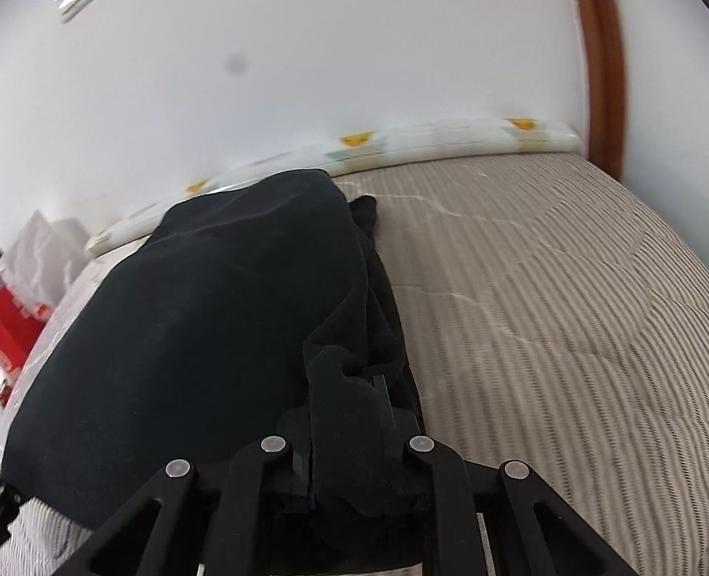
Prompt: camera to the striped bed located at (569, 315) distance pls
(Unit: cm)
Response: The depth is 17.1cm.

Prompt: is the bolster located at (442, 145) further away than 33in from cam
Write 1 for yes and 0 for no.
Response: 0

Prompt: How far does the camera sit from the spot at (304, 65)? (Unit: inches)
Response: About 13.6in.

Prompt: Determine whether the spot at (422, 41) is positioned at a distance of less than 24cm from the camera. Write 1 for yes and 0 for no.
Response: 0

